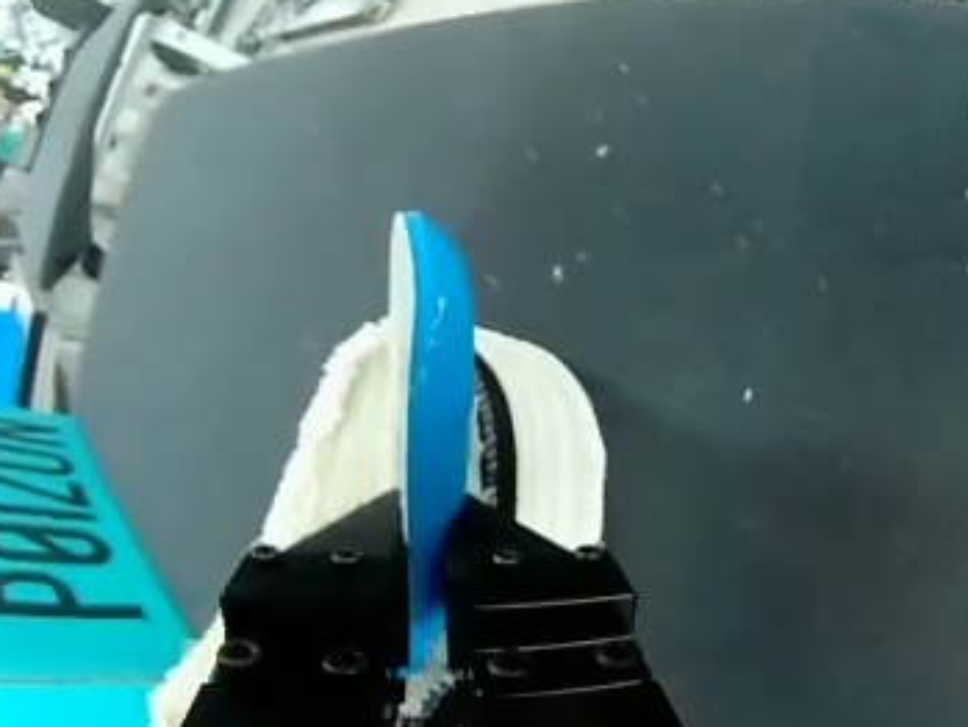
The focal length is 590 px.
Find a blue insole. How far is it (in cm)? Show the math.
Pixel: (434, 373)
Endpoints: (402, 443), (471, 439)
Apparent size = sqrt((471 - 402)**2 + (443 - 439)**2) = 69 px
Actual size ~ 1.3 cm
Distance = focal length * actual size / apparent size = 590 * 1.3 / 69 = 11.1 cm
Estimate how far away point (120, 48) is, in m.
1.035
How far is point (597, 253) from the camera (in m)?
0.179
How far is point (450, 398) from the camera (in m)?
0.104
